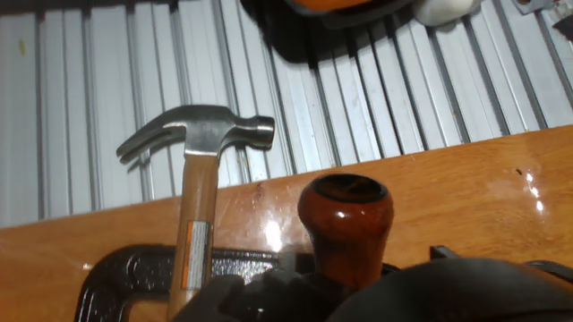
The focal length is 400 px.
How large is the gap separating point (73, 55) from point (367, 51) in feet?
0.99

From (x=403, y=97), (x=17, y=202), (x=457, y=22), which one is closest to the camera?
(x=17, y=202)

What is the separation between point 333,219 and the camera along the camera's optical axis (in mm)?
163

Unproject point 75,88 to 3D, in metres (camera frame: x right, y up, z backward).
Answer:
(-0.213, 0.074, -0.401)

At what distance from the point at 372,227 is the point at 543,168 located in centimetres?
33.2

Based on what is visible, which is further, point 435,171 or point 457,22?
point 457,22

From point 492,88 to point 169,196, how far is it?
35.2 cm

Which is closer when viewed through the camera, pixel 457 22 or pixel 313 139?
pixel 313 139

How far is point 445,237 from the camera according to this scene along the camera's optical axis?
0.38 metres

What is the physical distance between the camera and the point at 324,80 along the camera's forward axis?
42.4 centimetres

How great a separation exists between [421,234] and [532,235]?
10.9 cm

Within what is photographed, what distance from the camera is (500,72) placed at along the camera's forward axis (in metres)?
0.44

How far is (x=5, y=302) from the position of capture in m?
0.34

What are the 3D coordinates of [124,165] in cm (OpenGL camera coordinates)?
(-15.9, -0.3, -38.3)

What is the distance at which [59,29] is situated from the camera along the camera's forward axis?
0.42 m

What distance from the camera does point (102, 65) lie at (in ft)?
1.35

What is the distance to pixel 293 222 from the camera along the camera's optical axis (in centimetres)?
37.6

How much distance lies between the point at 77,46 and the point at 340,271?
38.0 cm

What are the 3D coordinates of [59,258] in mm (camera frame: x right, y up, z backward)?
(-201, -82, -351)

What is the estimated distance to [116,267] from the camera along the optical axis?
33.9cm

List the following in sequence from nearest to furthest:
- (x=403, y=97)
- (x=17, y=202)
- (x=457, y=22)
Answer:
1. (x=17, y=202)
2. (x=403, y=97)
3. (x=457, y=22)

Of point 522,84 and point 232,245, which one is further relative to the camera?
point 522,84

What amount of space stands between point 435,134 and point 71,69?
0.37 metres
